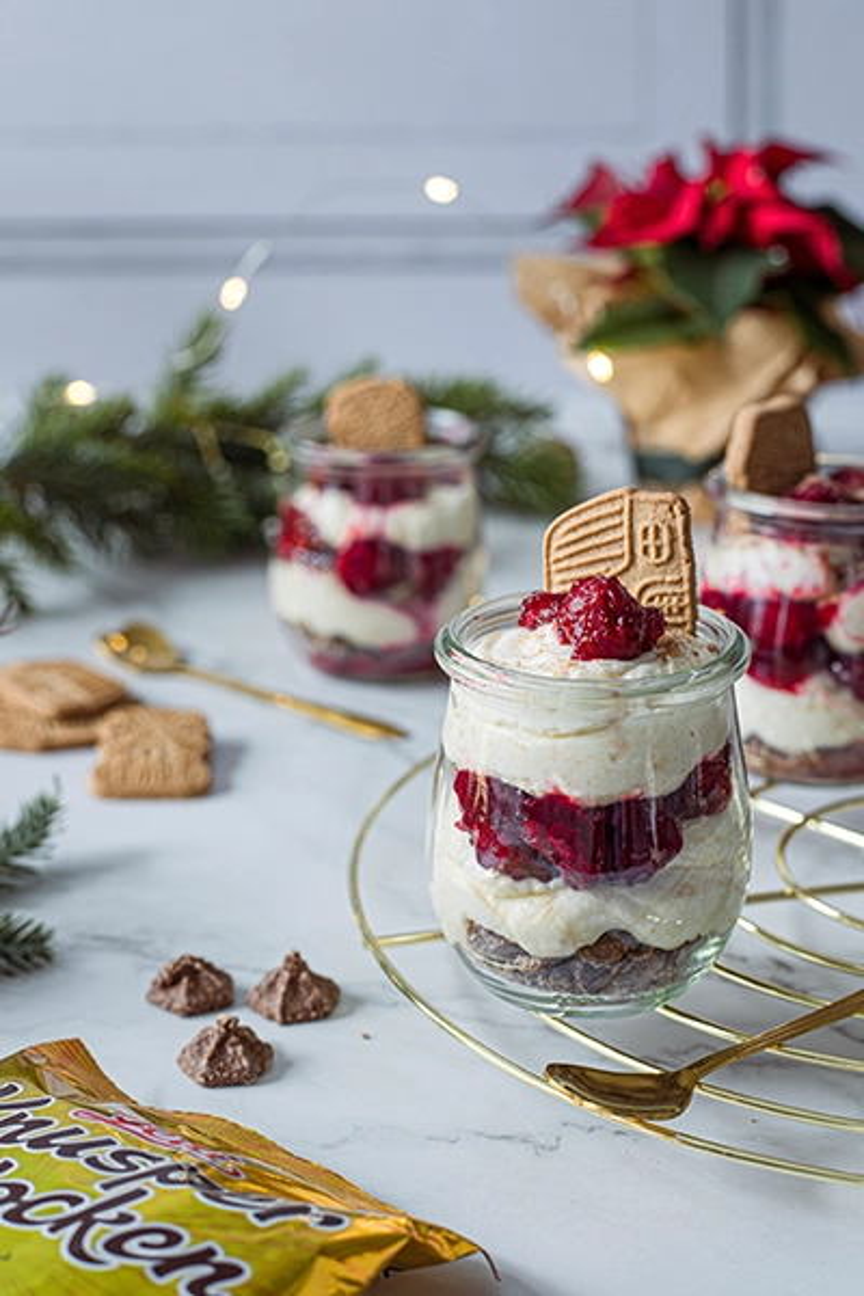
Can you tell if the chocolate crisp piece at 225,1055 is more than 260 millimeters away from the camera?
Yep.
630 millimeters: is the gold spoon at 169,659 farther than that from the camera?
Yep.
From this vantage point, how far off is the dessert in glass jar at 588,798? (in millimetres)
575
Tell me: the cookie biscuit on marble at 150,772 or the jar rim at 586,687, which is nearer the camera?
jar rim
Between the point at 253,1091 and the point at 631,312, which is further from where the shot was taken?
point at 631,312
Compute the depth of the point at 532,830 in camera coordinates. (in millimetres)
579
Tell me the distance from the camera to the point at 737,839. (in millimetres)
599
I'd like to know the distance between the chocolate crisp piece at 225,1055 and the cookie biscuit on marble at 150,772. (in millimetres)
186
